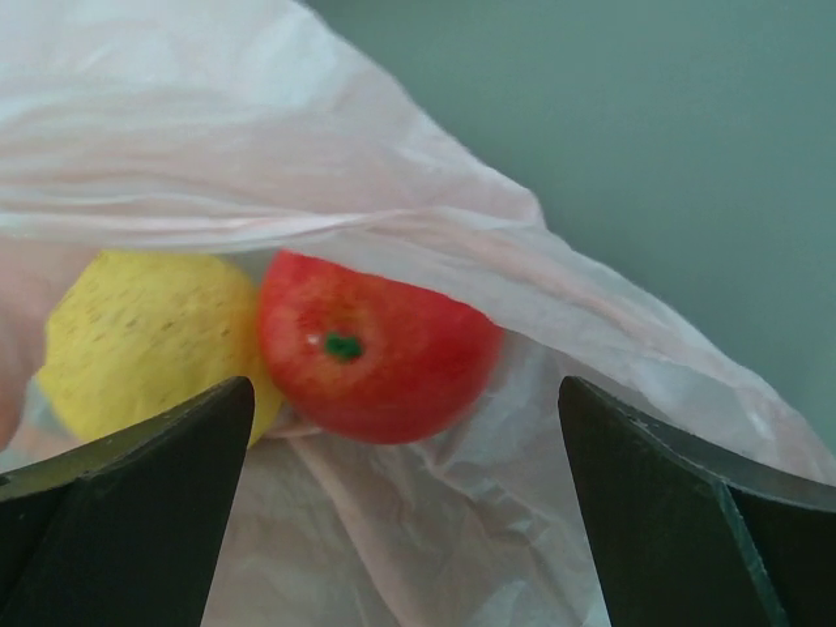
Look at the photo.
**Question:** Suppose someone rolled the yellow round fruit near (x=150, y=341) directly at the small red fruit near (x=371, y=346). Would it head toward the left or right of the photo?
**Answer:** right

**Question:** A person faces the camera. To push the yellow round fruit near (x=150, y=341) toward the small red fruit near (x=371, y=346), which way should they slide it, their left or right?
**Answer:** left

